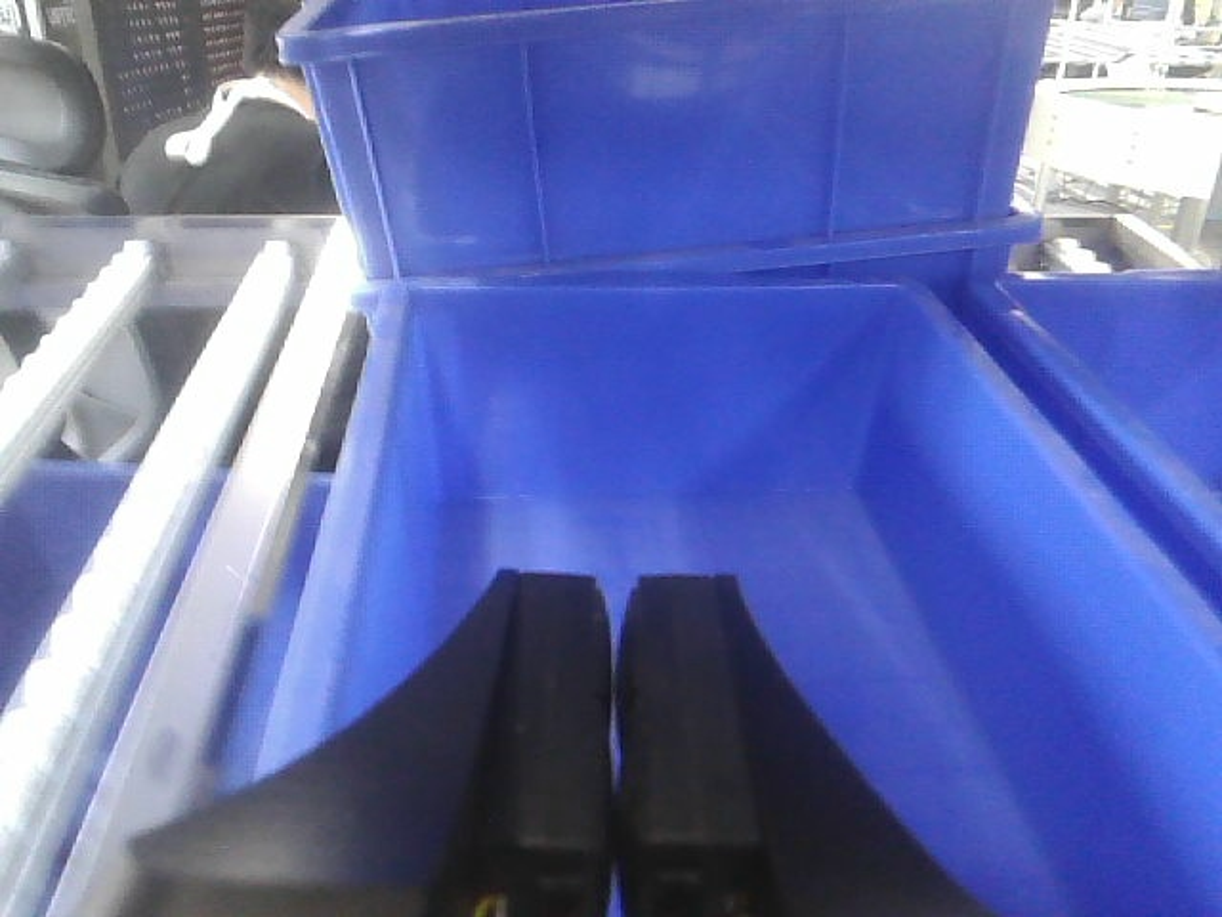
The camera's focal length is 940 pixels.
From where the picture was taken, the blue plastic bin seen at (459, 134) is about 57 centimetres away.
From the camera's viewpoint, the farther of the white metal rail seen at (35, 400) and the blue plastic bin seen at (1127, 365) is the white metal rail.
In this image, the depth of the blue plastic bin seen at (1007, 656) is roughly 49 centimetres.
